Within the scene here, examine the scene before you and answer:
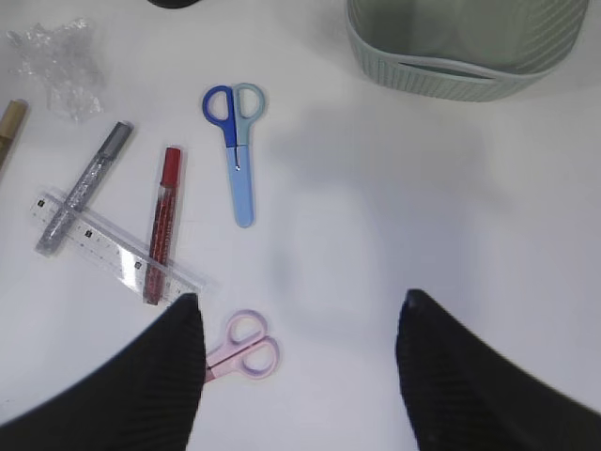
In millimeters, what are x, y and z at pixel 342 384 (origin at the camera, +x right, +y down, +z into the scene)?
(31, 139, 364)

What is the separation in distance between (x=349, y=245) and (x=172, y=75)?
214 mm

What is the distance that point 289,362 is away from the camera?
14.55 inches

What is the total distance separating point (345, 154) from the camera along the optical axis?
383 mm

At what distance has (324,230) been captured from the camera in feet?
1.24

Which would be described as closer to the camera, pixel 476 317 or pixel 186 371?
pixel 186 371

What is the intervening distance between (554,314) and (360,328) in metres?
0.15

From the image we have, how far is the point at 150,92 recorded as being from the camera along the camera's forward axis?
1.333 ft

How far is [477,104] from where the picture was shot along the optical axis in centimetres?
37.6

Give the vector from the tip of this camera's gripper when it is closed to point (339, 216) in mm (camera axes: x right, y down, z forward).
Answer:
(32, -18, 257)

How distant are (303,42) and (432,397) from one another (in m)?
0.35

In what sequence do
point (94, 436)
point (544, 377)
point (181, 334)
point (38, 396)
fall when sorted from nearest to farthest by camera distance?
point (94, 436)
point (181, 334)
point (544, 377)
point (38, 396)

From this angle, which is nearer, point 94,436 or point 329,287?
point 94,436

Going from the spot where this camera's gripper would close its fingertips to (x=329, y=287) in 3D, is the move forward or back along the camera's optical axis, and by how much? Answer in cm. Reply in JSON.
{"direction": "forward", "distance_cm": 25.2}

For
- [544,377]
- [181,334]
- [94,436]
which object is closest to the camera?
[94,436]

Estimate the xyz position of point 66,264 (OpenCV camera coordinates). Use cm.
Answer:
(-20.2, 4.8, 39.7)

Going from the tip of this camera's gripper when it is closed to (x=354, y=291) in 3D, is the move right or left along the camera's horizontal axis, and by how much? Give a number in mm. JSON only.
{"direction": "right", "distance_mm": 43}

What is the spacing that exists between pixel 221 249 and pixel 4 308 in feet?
0.64

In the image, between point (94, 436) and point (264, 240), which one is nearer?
point (94, 436)

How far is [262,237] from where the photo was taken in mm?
383

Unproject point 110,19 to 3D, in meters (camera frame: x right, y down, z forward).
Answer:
(-0.173, -0.169, 0.418)

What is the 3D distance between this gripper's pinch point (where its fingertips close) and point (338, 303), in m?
0.26

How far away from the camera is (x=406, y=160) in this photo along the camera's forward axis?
1.239ft

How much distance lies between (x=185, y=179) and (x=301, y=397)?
20.3 cm

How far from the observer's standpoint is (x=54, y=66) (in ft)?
1.37

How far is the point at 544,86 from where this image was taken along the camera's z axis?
371 millimetres

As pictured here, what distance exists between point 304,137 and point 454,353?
0.32 metres
